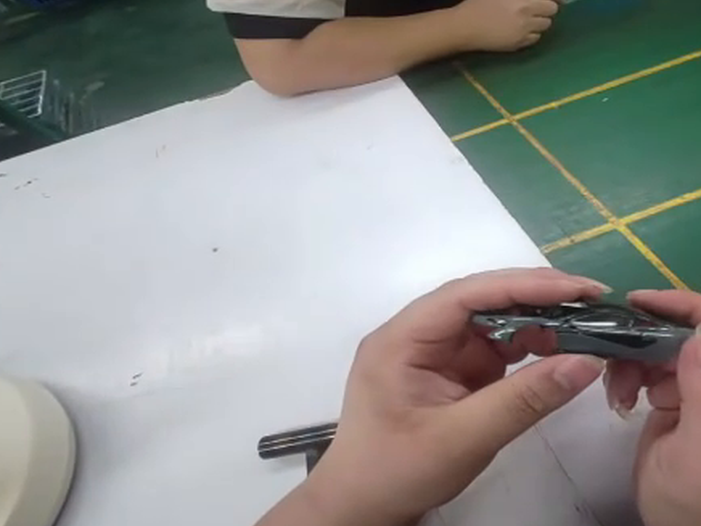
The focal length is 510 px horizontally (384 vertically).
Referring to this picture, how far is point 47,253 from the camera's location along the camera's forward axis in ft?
1.852

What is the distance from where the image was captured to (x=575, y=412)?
0.926 feet

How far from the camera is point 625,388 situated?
0.216m

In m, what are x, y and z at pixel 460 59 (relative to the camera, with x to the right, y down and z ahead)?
(0.127, -0.305, 0.562)

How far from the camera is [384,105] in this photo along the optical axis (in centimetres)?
53.3

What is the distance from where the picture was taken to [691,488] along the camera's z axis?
154mm

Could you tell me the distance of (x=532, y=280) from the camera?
0.622 ft

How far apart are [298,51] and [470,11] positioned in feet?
0.589

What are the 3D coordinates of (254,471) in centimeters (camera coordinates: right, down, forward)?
(-5.5, 17.7, 35.3)

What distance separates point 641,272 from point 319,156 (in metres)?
0.331

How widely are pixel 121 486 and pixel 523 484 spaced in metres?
0.265

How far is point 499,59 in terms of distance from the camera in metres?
0.542

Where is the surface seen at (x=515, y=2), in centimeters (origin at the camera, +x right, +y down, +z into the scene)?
(16.8, -35.0, 48.7)

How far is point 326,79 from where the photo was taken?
54.0 cm

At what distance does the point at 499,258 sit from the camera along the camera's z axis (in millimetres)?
367
